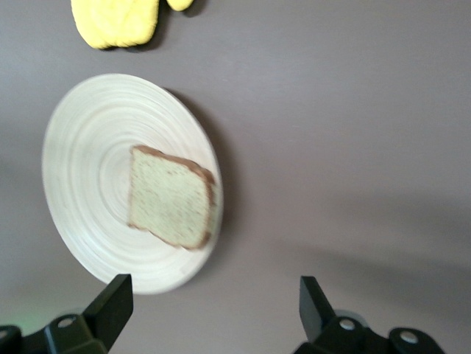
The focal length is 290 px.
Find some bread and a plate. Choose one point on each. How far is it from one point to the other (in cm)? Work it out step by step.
Bread: at (170, 197), depth ~ 35.0 cm
Plate: at (88, 162), depth ~ 42.4 cm
Gap in the image plane ~ 14.8 cm
Depth gap = 42.4 - 35.0 = 7.4 cm
Distance = sqrt(gap in the image plane**2 + depth gap**2) = sqrt(14.8**2 + 7.4**2) = 16.5 cm
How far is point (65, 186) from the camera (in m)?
0.437
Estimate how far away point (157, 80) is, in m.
0.383
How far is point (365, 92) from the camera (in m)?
0.298
